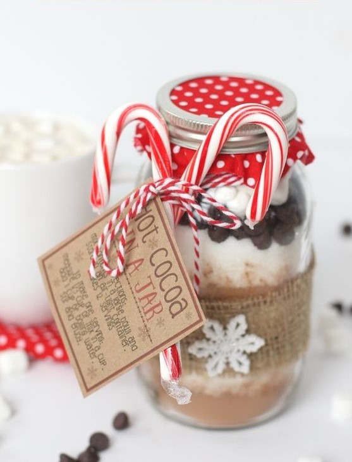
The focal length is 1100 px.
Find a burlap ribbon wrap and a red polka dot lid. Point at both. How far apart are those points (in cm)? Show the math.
Burlap ribbon wrap: at (264, 323), depth ≈ 55.6 cm
Red polka dot lid: at (209, 106), depth ≈ 53.5 cm
Gap in the image plane ≈ 11.1 cm
Depth gap = 55.6 - 53.5 = 2.1 cm
Distance = √(gap in the image plane² + depth gap²) = √(11.1² + 2.1²) = 11.3 cm
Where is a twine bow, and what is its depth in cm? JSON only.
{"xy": [174, 197], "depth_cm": 51.7}
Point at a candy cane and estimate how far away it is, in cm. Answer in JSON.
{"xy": [103, 199], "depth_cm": 54.0}
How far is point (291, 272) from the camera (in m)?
0.559
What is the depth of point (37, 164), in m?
0.609
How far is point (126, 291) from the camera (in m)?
0.518
